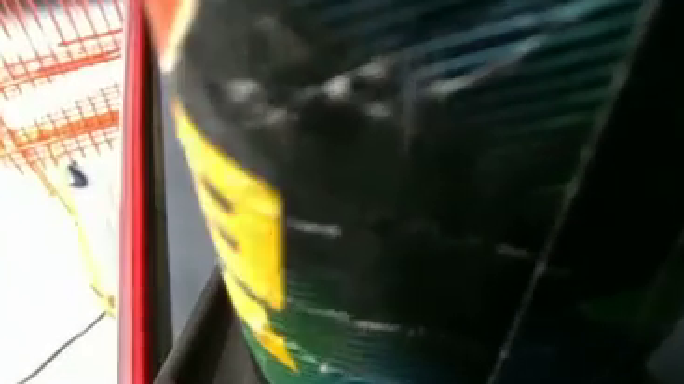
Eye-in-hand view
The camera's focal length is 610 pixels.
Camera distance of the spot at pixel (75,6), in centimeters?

72.5 centimeters.

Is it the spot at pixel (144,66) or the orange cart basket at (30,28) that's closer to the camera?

The spot at pixel (144,66).

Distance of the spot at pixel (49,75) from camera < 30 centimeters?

Nope.

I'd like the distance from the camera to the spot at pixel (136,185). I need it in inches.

10.0 inches.

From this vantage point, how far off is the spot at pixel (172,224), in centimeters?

23.5 centimeters.

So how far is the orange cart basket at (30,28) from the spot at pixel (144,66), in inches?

20.2 inches.

